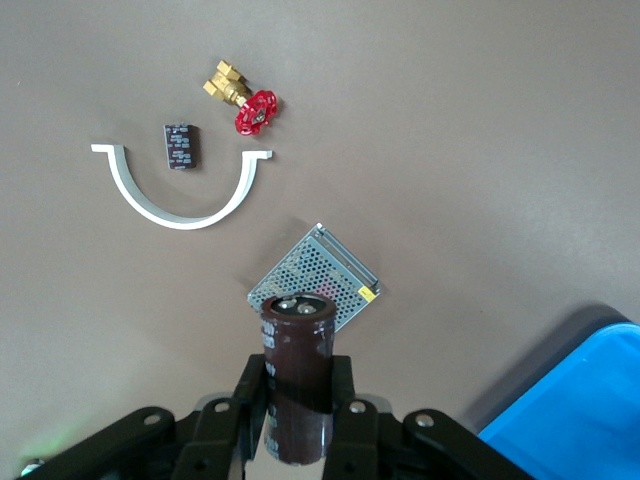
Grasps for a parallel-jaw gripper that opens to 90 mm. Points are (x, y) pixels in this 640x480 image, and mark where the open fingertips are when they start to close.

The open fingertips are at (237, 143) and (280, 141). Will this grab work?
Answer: No

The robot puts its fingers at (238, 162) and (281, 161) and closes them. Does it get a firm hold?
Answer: Yes

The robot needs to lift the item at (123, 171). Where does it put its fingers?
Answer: [[189, 209], [191, 234]]

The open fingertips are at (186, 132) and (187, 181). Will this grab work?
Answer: No

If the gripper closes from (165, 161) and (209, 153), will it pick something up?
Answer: Yes

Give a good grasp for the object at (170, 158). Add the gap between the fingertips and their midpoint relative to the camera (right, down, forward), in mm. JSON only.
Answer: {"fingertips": [[162, 157], [211, 152]], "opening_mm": 57, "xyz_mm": [-152, -99, 429]}

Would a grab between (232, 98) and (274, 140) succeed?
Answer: Yes

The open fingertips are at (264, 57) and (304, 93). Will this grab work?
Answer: No

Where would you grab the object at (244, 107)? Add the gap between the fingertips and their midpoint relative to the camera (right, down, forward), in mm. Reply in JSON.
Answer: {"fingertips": [[242, 98], [272, 126]], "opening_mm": 41, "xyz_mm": [-67, -134, 397]}

